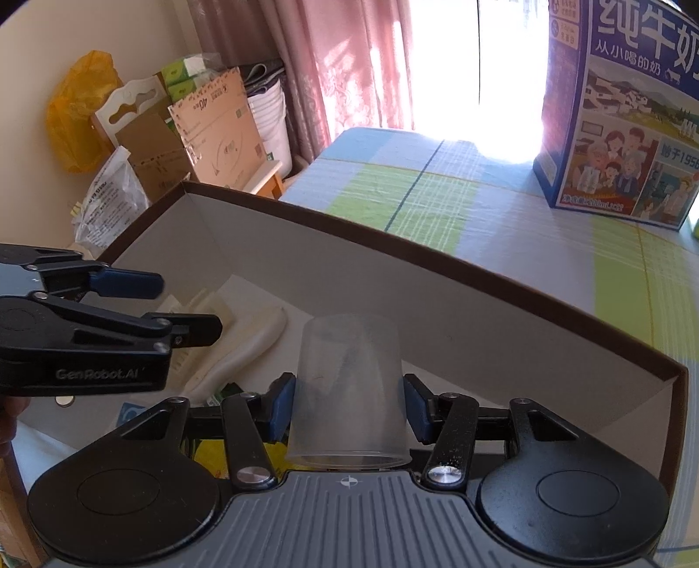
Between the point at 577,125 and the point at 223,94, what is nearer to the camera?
the point at 577,125

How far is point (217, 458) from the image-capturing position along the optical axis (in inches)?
6.95

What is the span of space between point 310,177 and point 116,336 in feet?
1.119

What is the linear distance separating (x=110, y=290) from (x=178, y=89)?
1.124m

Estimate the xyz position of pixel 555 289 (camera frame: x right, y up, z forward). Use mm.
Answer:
(182, 12, 247)

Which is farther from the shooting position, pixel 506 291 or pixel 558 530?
pixel 506 291

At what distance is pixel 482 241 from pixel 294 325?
19.1 centimetres

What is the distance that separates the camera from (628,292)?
22.9 cm

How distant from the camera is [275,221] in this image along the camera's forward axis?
18.9cm

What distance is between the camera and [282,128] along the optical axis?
120.6 cm

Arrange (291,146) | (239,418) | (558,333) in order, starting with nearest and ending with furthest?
1. (239,418)
2. (558,333)
3. (291,146)

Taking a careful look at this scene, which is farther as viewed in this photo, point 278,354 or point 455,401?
point 278,354

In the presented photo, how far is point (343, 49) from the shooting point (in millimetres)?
1009

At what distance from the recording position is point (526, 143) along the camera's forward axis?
1.271 ft

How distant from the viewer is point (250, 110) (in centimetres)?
99.1

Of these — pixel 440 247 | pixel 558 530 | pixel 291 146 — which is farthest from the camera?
pixel 291 146

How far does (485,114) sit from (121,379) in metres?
1.524

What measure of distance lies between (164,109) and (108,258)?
78.3cm

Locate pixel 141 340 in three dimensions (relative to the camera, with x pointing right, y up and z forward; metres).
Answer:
(-0.086, -0.015, 0.116)

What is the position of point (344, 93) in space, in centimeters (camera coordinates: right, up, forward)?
(-1.4, 87.7, 116.8)

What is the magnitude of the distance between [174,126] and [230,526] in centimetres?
93.5

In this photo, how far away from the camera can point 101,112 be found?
72.6cm

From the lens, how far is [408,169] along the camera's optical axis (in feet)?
1.242
